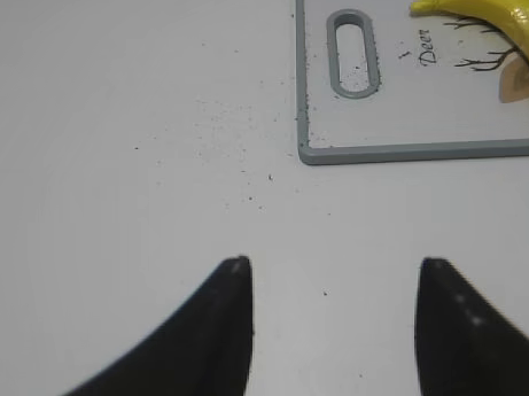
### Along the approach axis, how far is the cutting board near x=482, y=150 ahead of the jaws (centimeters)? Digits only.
28.3

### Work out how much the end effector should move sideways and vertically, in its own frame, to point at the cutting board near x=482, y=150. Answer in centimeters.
right 11.1, then down 7.1

